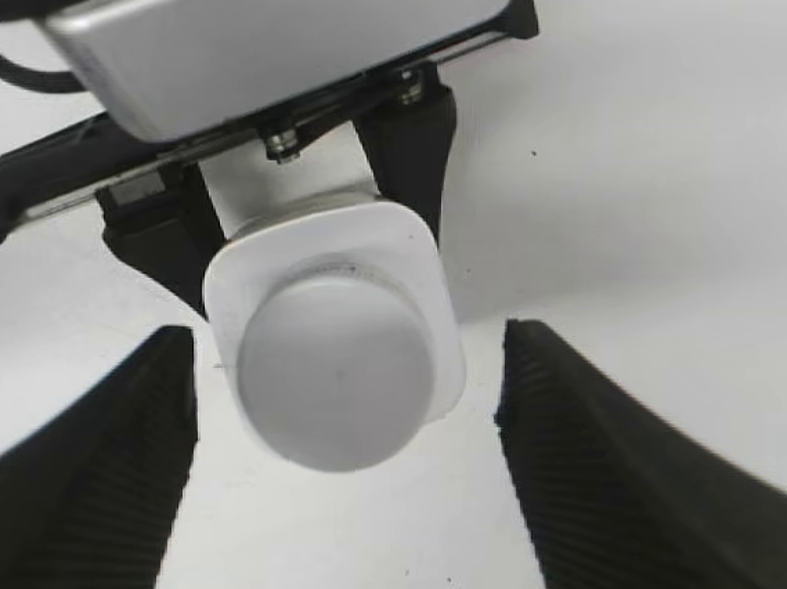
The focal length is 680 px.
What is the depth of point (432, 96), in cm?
18.1
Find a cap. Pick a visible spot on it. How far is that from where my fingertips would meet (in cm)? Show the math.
Where the fingertips would meet: pixel (352, 374), depth ≈ 12.1 cm
Cap: pixel (335, 382), depth ≈ 13.2 cm
Forward = object depth − fingertip depth = 13.2 − 12.1 = 1.1 cm
Right of the fingertips ≈ -0.3 cm
Down from the fingertips ≈ 0.4 cm
Straight-line distance = √(forward² + right² + down²) = √(1.1² + (-0.3)² + 0.4²) = 1.2 cm
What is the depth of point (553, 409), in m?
0.096
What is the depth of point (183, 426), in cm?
11.1
